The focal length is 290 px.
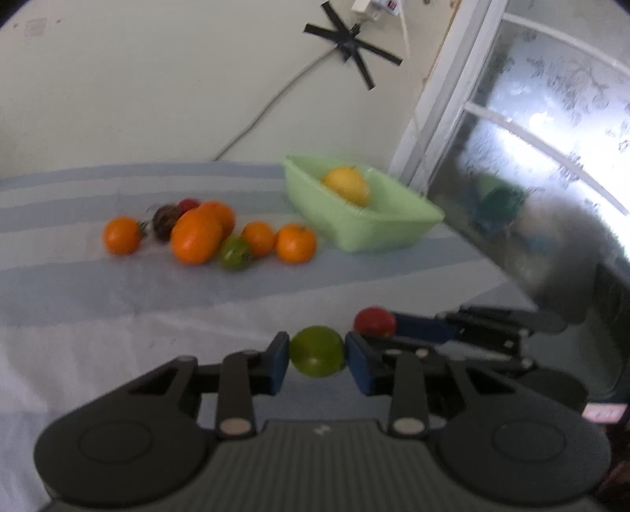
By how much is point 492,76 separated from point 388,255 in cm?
52.8

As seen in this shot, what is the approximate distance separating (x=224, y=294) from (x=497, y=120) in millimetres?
629

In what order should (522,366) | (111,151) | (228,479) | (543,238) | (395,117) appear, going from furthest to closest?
(395,117), (543,238), (111,151), (522,366), (228,479)

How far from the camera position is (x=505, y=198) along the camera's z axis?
0.520 meters

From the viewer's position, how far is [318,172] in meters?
0.387

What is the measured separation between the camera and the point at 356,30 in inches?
14.97

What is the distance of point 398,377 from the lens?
0.269 feet

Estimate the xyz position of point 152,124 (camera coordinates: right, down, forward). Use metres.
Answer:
(-0.243, -0.210, 0.333)

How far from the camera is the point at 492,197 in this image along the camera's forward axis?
543mm

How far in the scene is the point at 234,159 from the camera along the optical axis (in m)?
0.452

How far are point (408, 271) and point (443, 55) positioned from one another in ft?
1.799

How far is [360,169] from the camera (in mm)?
423

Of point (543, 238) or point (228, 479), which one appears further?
point (543, 238)

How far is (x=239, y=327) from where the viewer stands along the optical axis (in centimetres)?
18.5

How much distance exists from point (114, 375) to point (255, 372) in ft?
0.324

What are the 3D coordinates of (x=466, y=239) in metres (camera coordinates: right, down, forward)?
(0.334, -0.071, 0.618)

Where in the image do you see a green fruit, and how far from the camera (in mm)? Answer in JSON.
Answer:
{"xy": [317, 351], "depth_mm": 133}

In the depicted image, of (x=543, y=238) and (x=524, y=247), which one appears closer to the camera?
(x=543, y=238)
